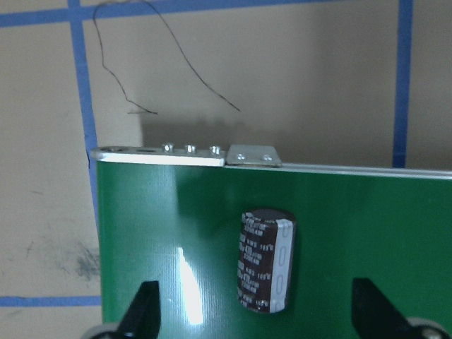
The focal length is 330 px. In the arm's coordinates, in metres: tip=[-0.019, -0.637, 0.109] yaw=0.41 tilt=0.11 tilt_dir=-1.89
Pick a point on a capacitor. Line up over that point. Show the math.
Capacitor: pixel (267, 233)
Spot straight below the gripper: (253, 257)
Gap right in the image: about 0.008 m
Gap up in the image: about 0.016 m
Image right, in the arm's axes = (cos(yaw), sin(yaw)) = (cos(0.41), sin(0.41)) = (0.917, 0.399)
Image up, in the arm's axes = (-sin(yaw), cos(yaw)) = (-0.399, 0.917)
Move = gap right * image right + gap up * image up = 0.008 * (0.917, 0.399) + 0.016 * (-0.399, 0.917) = (0.001, 0.018) m
Goal = tip + move = (-0.019, -0.637) + (0.001, 0.018) = (-0.018, -0.619) m
Distance to move = sqrt(0.001^2 + 0.018^2) = 0.018 m
Already lined up (within 0.02 m)? 0.018 < 0.02, so yes
